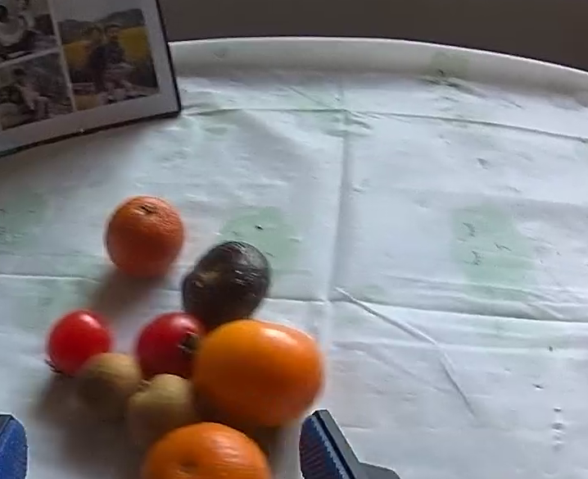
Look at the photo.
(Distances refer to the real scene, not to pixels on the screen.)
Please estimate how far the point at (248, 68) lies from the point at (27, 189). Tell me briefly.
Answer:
About 22.3 cm apart.
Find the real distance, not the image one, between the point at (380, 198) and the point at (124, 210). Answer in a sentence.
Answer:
It's about 13.9 cm.
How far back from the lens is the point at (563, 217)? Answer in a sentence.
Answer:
It's about 26.8 cm away.
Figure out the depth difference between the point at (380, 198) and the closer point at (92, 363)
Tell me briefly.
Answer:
About 11.2 cm.
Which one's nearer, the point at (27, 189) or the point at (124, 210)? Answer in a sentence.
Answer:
I'd say the point at (124, 210).
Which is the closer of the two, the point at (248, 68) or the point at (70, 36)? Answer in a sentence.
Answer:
The point at (70, 36) is nearer the lens.
